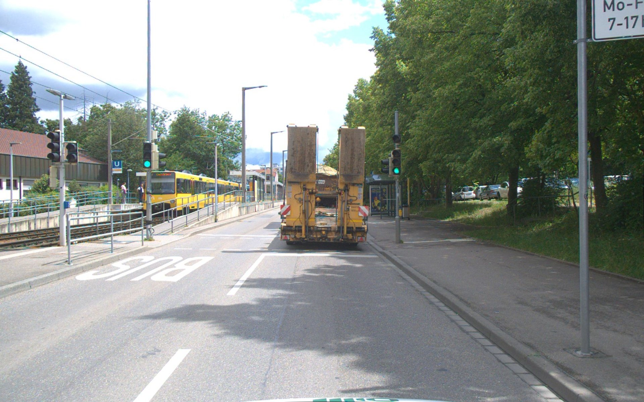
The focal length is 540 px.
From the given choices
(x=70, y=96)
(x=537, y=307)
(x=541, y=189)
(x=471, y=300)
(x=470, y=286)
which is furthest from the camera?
(x=541, y=189)

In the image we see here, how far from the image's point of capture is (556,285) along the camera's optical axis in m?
8.70

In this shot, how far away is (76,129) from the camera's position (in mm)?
69493

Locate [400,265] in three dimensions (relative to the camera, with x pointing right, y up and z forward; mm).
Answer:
(1677, -1479, 12309)

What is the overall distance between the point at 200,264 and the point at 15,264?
144 inches

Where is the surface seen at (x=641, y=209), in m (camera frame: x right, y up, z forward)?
(8.80, -0.32, 15.14)

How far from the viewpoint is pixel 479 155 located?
1621cm

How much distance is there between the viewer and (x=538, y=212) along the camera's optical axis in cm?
2365

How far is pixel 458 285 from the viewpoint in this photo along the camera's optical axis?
29.1ft

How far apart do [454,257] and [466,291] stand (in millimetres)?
4596

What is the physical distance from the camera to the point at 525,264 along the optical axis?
11.4 meters

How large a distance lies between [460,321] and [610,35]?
3.67 meters

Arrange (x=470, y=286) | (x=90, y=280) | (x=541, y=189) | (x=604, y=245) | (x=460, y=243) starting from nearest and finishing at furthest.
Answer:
(x=470, y=286), (x=90, y=280), (x=604, y=245), (x=460, y=243), (x=541, y=189)

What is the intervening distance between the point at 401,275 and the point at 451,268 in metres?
1.05

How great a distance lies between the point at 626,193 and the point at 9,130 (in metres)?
56.2

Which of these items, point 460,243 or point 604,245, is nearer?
point 604,245

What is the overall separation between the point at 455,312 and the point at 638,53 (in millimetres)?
7809

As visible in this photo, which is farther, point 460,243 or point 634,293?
point 460,243

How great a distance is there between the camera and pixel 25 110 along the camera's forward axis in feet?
214

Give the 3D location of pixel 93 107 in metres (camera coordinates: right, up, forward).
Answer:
(-28.44, 10.52, 65.85)

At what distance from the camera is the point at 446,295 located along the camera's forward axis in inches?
323

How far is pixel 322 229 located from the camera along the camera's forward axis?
15528 millimetres
